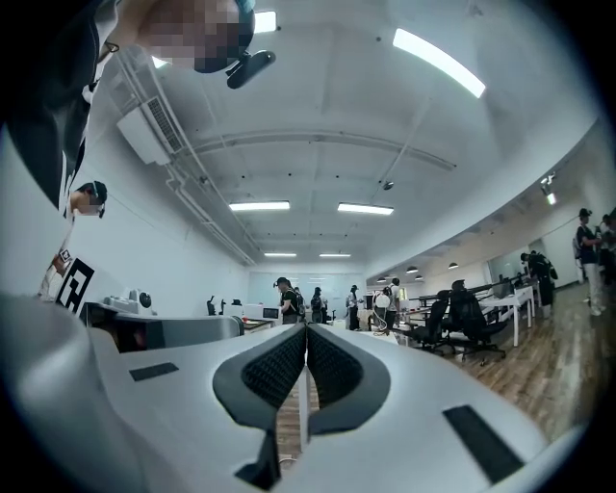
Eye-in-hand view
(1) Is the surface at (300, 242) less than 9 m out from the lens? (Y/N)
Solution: Y
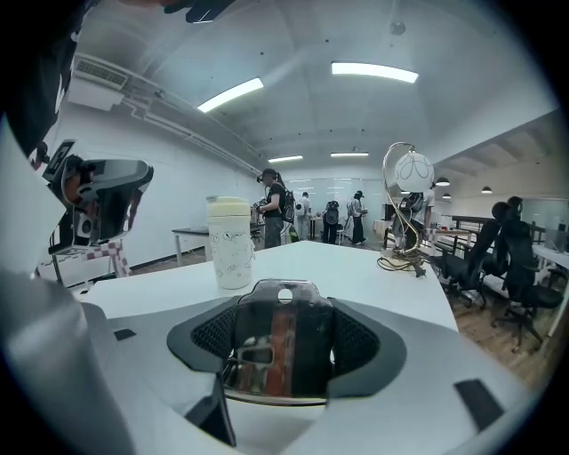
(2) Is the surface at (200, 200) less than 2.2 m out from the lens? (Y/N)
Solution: N
